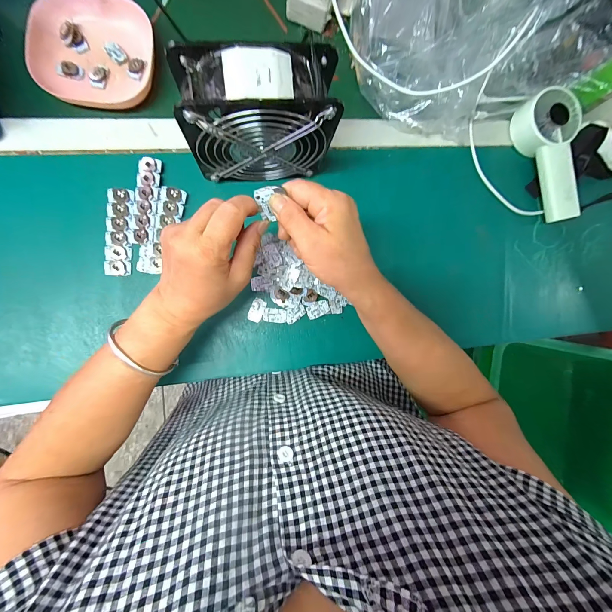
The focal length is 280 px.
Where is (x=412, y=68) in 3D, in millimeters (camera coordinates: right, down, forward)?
(148, -329, 393)

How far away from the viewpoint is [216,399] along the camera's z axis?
0.354 meters

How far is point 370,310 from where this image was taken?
0.264 metres

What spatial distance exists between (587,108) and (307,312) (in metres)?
0.506

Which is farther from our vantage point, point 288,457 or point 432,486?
point 288,457

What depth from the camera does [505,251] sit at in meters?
0.421

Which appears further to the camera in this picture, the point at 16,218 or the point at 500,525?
the point at 16,218

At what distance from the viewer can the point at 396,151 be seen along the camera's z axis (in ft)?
1.339

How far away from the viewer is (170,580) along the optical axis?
16.6 cm

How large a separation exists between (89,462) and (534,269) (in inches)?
23.61

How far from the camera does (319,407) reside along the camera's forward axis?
0.897 ft

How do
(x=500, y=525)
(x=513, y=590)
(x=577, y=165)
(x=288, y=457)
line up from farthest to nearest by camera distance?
(x=577, y=165) > (x=288, y=457) > (x=500, y=525) > (x=513, y=590)

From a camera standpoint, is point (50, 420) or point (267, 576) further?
point (50, 420)

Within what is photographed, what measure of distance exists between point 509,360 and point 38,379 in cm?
124.4

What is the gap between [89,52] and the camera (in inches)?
14.42

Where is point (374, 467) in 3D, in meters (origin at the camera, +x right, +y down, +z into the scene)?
(0.052, 0.122, 0.215)

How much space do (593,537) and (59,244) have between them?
1.856ft

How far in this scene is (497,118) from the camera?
420 millimetres

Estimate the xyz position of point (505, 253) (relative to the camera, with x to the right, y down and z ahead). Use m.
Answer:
(0.294, -0.077, 0.420)

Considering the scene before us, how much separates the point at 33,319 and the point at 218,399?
0.240 metres

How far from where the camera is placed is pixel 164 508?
199 millimetres

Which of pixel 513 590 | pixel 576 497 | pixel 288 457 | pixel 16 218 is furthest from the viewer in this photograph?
pixel 576 497

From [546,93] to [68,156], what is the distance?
2.083 ft
